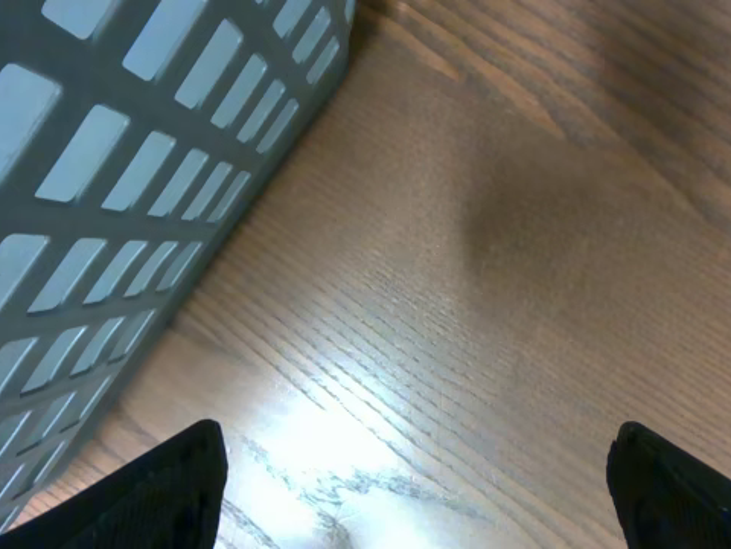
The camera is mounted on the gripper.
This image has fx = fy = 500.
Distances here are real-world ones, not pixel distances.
How far are point <413, 145> and point <58, 173> from each other?
17.1 centimeters.
depth of point <568, 500>
23.6 centimeters.
Tell me how far it is between point <19, 92> and point <162, 386>.
20.7 centimeters.
Give me the direct distance from point <54, 481> to point <568, 500>.
26.2 centimeters.
Need depth of point <19, 92> from the camera.
10.0 centimeters.
